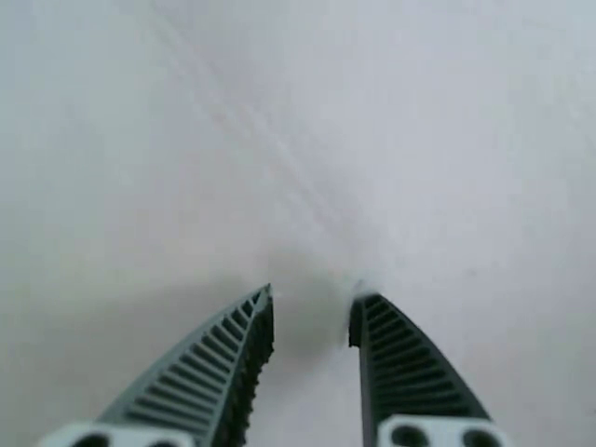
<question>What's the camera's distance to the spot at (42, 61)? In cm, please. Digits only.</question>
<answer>15.8</answer>
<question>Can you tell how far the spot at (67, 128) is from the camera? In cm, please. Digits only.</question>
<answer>15.7</answer>
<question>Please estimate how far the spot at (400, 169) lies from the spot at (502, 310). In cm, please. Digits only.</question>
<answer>6.4</answer>
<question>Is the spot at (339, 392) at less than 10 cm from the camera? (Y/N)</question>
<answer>N</answer>
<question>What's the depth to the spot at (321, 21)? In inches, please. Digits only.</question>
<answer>6.2</answer>
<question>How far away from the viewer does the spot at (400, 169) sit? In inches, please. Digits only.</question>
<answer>6.2</answer>
